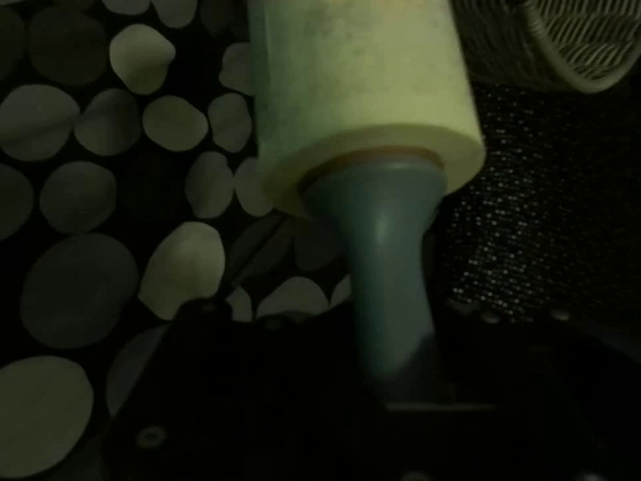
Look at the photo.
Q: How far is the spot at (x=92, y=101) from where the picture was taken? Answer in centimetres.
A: 34.5 centimetres
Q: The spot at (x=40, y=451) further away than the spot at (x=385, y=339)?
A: yep
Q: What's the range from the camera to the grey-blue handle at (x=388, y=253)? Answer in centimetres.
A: 12.3 centimetres
